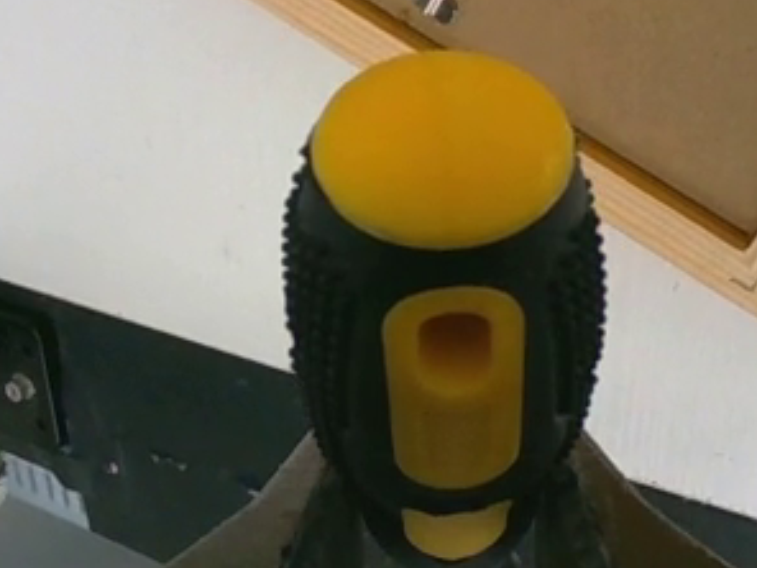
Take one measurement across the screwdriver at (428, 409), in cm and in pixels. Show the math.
Actual size ~ 2.7 cm
Endpoints: (308, 409), (584, 409)
Size in pixels = 584 - 308 = 276 px
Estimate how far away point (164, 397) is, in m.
0.47
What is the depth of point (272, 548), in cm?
9.4
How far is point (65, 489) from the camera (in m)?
0.54
